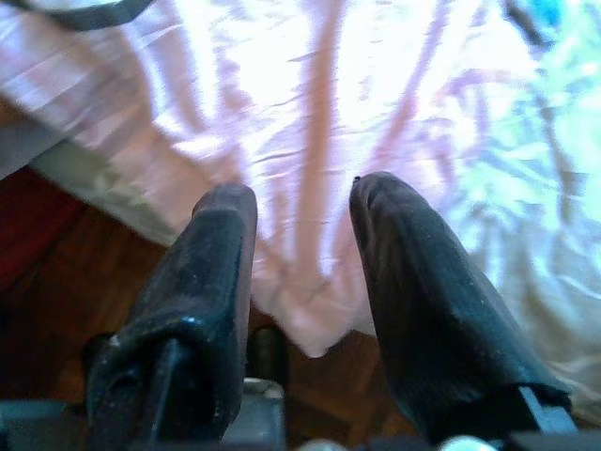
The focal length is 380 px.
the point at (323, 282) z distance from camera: 10.8 in.
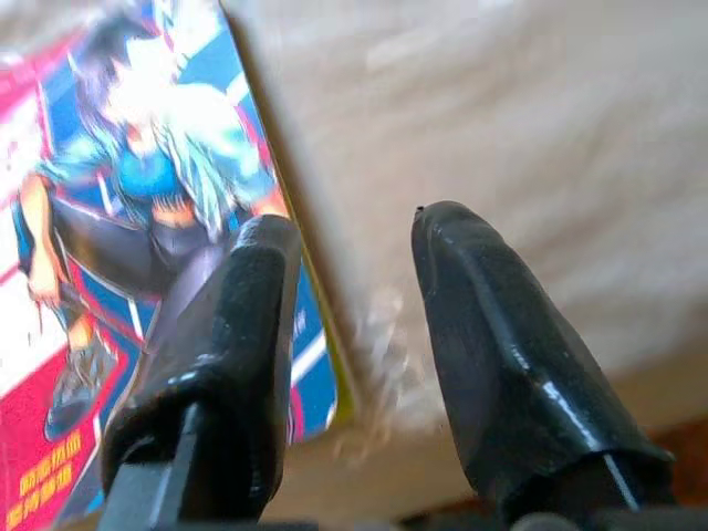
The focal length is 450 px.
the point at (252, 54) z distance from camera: 7.5 in.
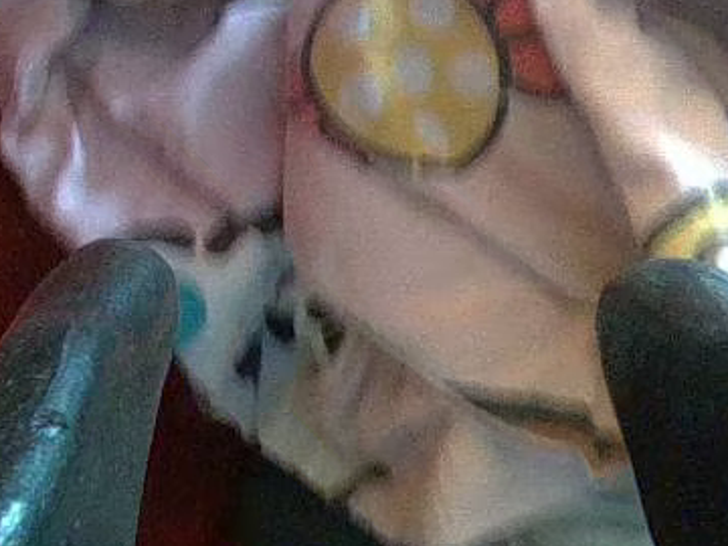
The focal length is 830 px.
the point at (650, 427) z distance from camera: 3.6 in.
